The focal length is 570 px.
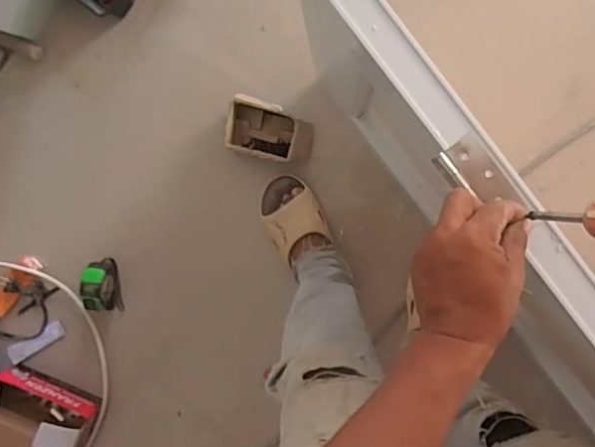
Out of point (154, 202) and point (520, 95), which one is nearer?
point (520, 95)

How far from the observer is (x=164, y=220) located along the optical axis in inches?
45.17

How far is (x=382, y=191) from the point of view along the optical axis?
1.079 metres

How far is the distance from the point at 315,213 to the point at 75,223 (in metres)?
0.480

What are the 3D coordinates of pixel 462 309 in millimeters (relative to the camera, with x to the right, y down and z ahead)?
(114, 59, 386)

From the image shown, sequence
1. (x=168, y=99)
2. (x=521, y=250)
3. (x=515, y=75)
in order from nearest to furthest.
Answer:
1. (x=521, y=250)
2. (x=515, y=75)
3. (x=168, y=99)

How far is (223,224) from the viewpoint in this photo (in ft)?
3.714

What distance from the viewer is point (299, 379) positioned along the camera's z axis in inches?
25.86

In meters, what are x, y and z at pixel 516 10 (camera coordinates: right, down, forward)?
(0.385, -0.375, 0.983)

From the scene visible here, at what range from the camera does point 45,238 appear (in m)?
1.150

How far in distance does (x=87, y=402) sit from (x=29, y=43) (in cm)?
69.2

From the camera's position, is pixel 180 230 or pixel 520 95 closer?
pixel 520 95

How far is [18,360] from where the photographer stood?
3.878ft

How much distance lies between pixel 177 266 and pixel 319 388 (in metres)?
0.578

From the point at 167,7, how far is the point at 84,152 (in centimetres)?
31.6

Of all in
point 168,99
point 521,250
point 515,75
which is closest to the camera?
point 521,250

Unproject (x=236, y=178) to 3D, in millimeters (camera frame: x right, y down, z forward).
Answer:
(-116, -88, 1115)

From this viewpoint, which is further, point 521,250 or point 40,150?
point 40,150

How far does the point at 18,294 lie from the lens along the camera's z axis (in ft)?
3.790

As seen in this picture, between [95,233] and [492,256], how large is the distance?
923mm

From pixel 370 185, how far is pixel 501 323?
2.319 ft

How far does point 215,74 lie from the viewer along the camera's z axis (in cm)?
109.0

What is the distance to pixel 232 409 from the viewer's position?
3.787ft
